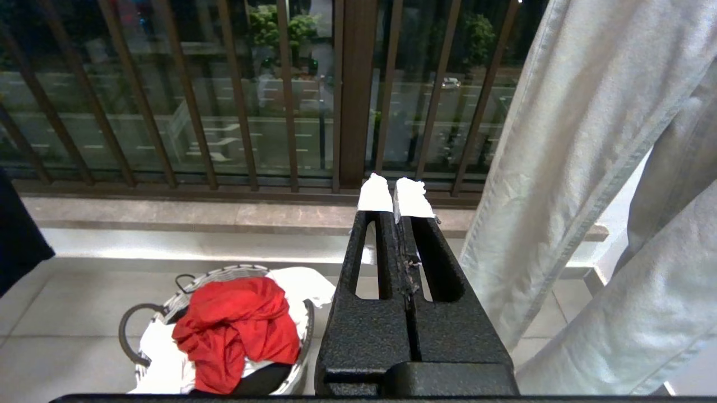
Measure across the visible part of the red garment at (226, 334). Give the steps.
Real span ~ 21.6 cm
Edge pixels: (186, 353), (288, 307)
Apparent span = sqrt((288 - 186)**2 + (353 - 307)**2) = 112 px
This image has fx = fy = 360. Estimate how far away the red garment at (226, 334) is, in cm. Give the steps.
Depth = focal length * real span / apparent span = 360 * 21.6 / 112 = 69.4 cm
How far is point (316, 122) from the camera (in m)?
1.064
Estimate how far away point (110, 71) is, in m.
0.947
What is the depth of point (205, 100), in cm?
101.0
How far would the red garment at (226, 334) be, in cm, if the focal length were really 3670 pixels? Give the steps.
Depth = focal length * real span / apparent span = 3670 * 21.6 / 112 = 707.8 cm
